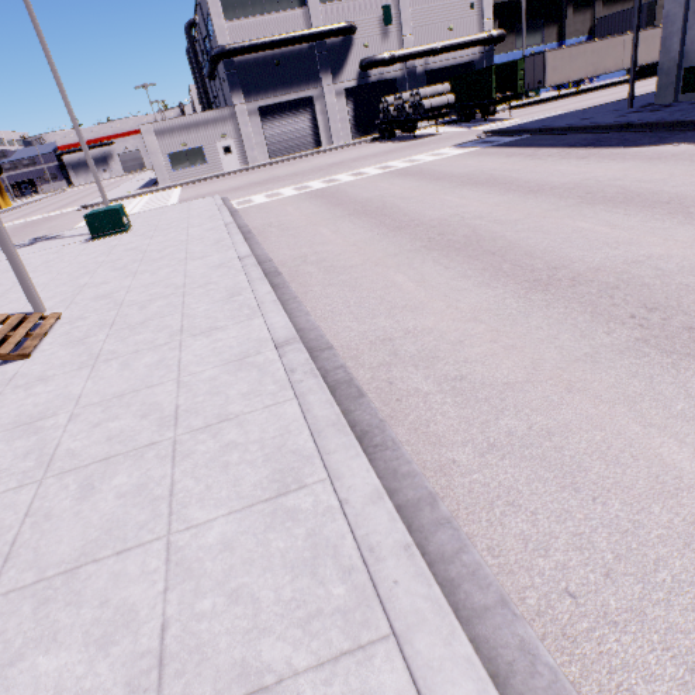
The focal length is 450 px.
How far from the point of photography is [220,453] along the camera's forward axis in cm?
402

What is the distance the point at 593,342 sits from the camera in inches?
200

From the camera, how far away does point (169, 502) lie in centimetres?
358

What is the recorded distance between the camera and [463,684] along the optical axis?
220 centimetres

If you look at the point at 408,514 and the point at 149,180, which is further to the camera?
the point at 149,180

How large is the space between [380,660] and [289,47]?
43953 mm

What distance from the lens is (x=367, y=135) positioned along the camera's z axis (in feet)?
138

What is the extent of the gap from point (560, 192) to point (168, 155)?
35.5 m

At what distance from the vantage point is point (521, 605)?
276cm

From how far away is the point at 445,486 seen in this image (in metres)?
3.64

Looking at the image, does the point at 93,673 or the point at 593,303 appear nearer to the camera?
the point at 93,673

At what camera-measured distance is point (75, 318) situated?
8369 mm

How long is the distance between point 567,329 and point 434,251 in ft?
13.0

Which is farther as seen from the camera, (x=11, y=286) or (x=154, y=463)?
(x=11, y=286)

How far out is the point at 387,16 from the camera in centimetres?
3795

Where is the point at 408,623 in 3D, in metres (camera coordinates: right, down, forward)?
(0.32, 1.46, 2.47)

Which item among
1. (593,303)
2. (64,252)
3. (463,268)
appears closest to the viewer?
(593,303)

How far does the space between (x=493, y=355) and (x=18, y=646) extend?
4.73 meters

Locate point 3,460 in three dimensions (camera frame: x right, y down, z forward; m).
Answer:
(-3.57, 1.17, 4.51)

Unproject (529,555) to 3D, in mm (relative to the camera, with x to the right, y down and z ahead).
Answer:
(1160, 1326, 3027)

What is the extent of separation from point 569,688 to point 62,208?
161ft

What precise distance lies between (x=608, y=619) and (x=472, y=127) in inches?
1384

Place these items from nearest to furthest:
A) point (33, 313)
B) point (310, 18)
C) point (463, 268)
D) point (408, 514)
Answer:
point (408, 514) → point (463, 268) → point (33, 313) → point (310, 18)
